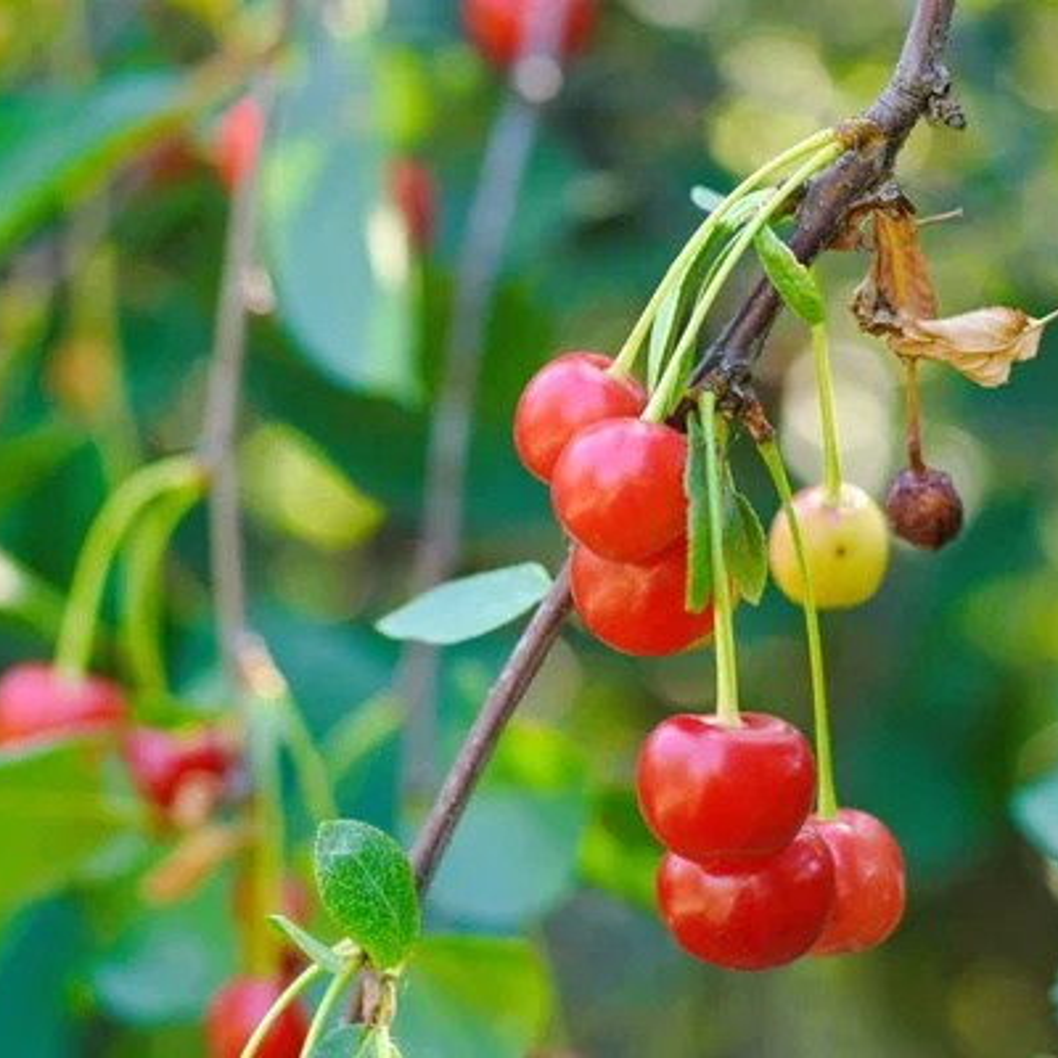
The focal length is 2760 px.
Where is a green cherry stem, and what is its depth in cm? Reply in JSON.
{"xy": [810, 633], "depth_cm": 26.2}
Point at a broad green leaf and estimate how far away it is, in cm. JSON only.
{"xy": [339, 228], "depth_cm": 43.8}
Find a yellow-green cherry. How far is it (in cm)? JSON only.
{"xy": [831, 546], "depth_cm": 27.6}
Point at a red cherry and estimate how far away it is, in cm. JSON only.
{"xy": [749, 905], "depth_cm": 25.0}
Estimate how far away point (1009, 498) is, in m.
0.607
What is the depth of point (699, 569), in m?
0.244
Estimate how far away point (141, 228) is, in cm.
58.9
